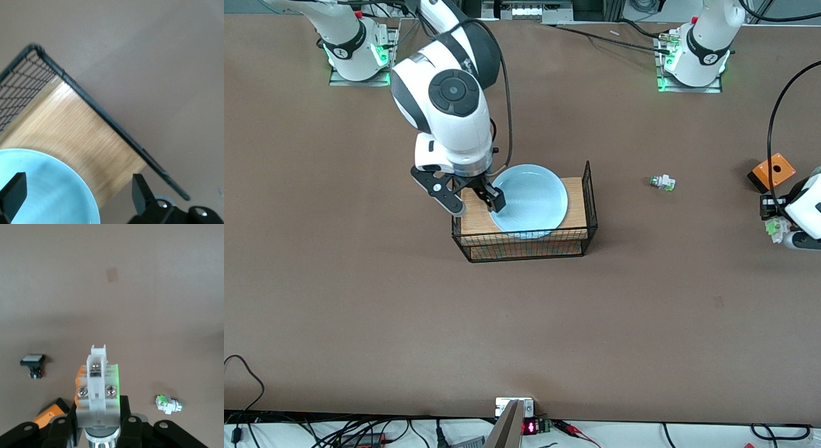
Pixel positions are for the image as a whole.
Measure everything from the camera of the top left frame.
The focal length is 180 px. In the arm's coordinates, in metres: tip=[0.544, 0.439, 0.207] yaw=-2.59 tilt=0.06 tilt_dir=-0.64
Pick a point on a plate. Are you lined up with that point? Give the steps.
Plate: pixel (52, 192)
Where the gripper would land: (84, 159)
Offset right in the picture ≈ -0.039 m
Offset up in the picture ≈ -0.040 m
Picture right, in the arm's axes = (cos(yaw), sin(yaw)) = (cos(-2.59), sin(-2.59)) = (-0.852, -0.524)
Picture up, in the arm's axes = (-sin(yaw), cos(yaw)) = (0.524, -0.852)
Move = offset right · picture right + offset up · picture up = -0.039 · (-0.852, -0.524) + (-0.040) · (0.524, -0.852) = (0.012, 0.055) m
Goal = tip + move = (0.544, 0.439) + (0.012, 0.055) = (0.556, 0.494) m
Distance to move = √(0.012² + 0.055²) = 0.056 m
Lined up (within 0.02 m)? 0.056 ≥ 0.02, so no
